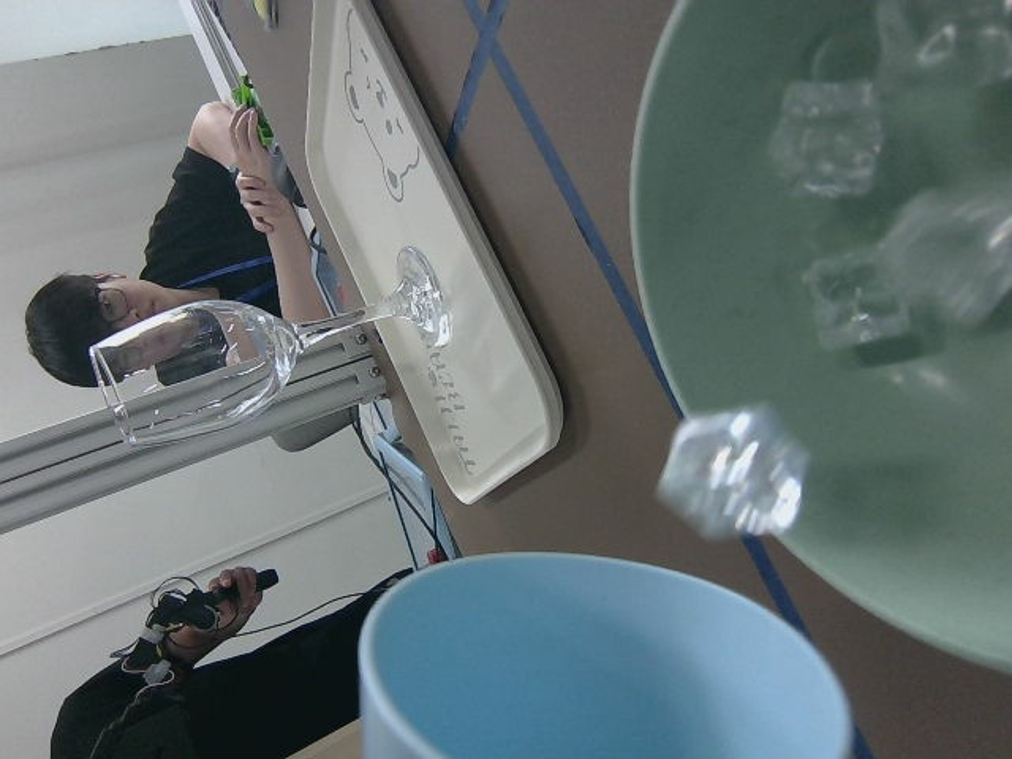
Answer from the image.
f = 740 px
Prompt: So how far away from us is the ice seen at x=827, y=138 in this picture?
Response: Estimated at 162 millimetres.

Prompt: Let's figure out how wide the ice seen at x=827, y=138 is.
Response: My estimate is 24 millimetres.

